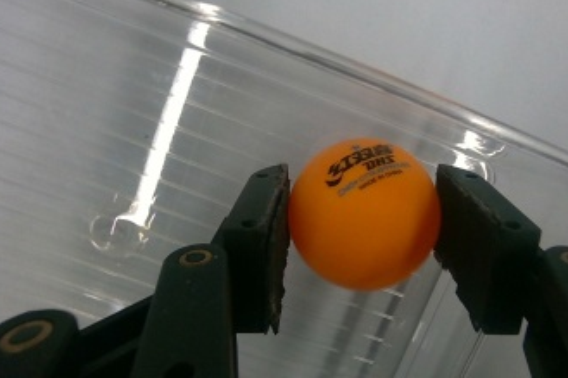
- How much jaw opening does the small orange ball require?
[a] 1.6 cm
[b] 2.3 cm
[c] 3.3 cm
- c
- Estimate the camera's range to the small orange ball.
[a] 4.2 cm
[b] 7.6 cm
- b
